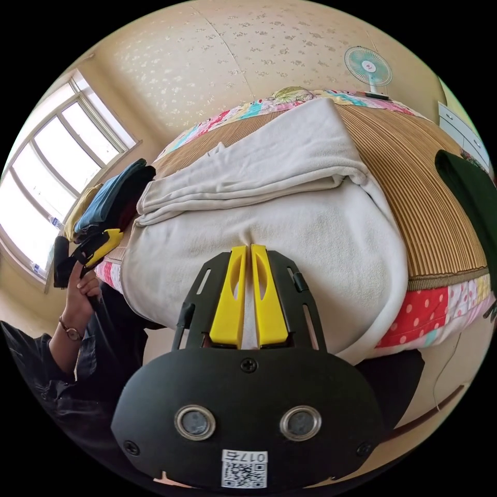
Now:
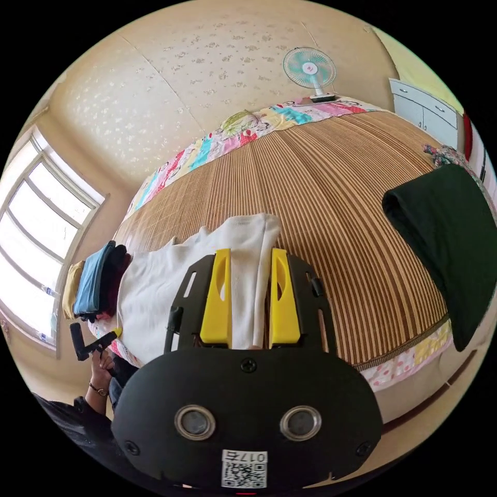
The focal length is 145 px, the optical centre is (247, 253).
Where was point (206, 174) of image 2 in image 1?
[260, 124]
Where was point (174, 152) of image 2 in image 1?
[219, 110]
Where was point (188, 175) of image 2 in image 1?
[235, 125]
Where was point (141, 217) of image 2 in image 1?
[170, 160]
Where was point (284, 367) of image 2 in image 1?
on the gripper
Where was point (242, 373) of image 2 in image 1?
on the gripper
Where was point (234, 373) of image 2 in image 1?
on the gripper
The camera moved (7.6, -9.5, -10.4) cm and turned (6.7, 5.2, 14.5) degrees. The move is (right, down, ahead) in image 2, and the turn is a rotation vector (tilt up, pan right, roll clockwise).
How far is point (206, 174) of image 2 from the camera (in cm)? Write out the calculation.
Same point in image 1: (260, 124)
Lens distortion: too large to triangulate
Depth ~ 63.7 cm
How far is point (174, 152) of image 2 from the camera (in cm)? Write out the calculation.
Same point in image 1: (219, 110)
Lens distortion: too large to triangulate
Depth ~ 130.6 cm
